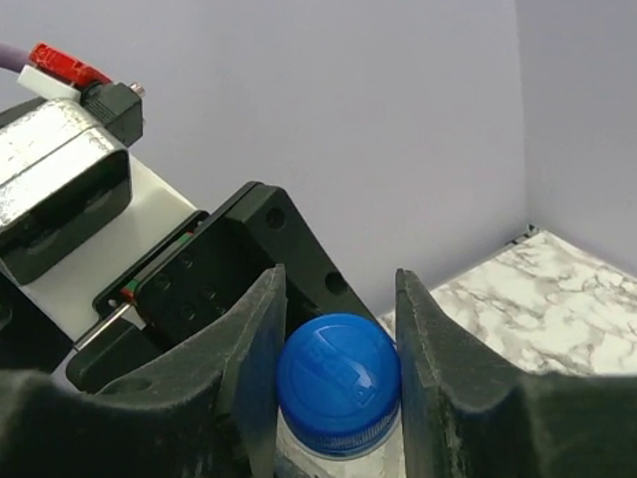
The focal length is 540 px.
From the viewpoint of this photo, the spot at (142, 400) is 0.07 m away.
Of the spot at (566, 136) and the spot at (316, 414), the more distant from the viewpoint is the spot at (566, 136).
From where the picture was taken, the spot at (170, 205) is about 0.19 m away.
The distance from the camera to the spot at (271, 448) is 0.12 m.
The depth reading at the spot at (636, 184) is 0.75 m.
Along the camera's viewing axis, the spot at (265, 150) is 0.72 m out.
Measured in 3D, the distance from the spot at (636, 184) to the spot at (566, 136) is 0.14 m.
